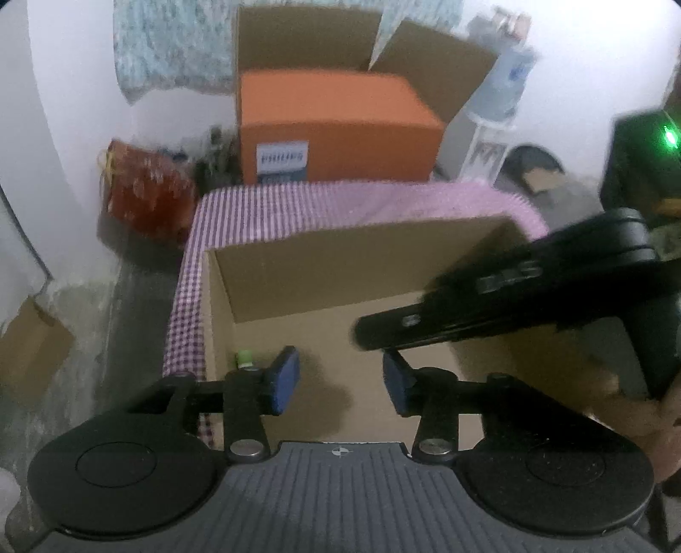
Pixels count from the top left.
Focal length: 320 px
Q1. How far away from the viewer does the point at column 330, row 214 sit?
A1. The point at column 330, row 214 sits 43.9 centimeters from the camera.

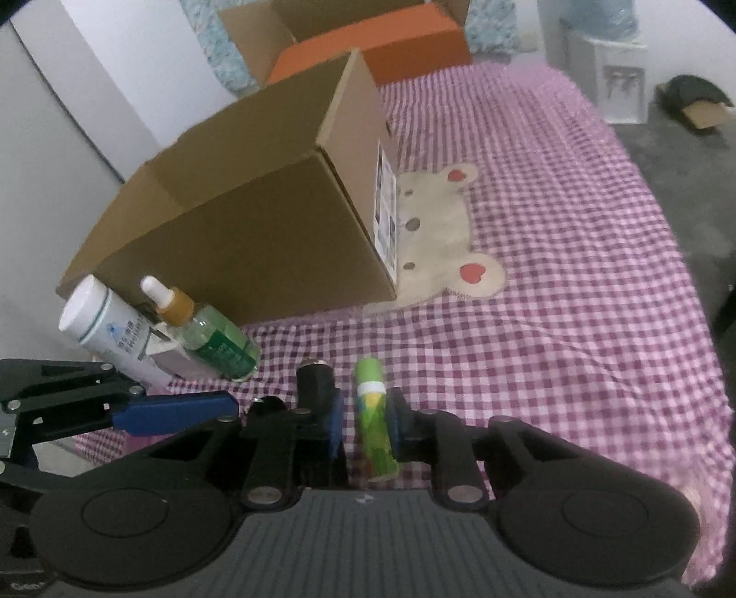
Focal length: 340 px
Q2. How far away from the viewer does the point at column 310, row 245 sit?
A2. The point at column 310, row 245 sits 17.8 centimeters from the camera.

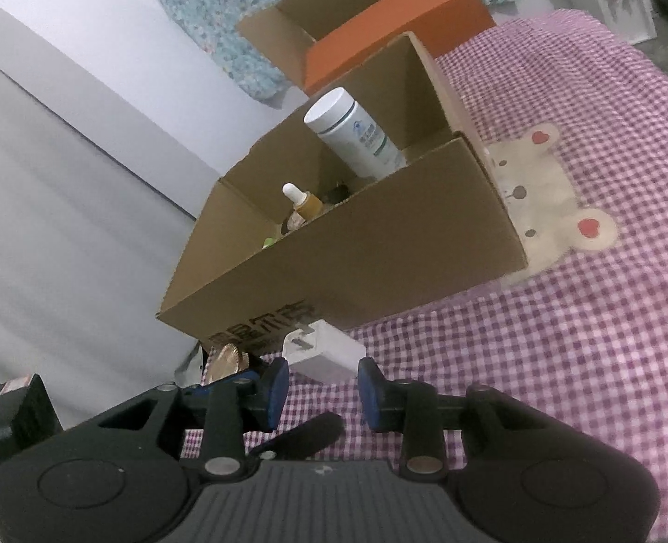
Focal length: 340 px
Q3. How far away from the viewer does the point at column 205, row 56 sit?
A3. The point at column 205, row 56 sits 120.2 centimeters from the camera.

